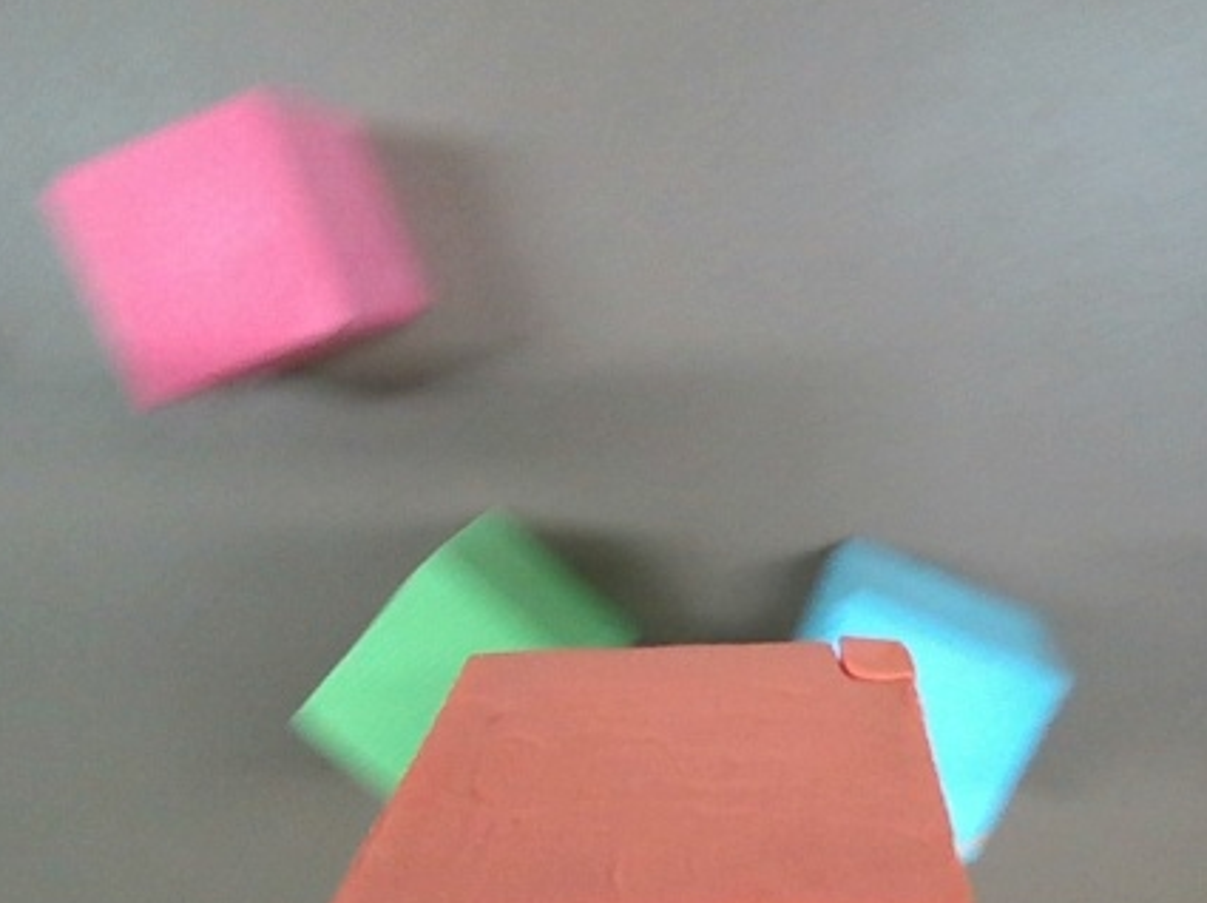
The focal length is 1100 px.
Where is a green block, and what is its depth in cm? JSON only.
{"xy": [489, 594], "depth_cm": 28.9}
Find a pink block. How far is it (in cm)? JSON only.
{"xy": [237, 242], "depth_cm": 27.1}
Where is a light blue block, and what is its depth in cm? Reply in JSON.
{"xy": [995, 680], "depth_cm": 27.9}
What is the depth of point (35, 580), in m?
0.356
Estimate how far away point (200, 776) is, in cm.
36.5
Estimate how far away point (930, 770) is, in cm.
12.3
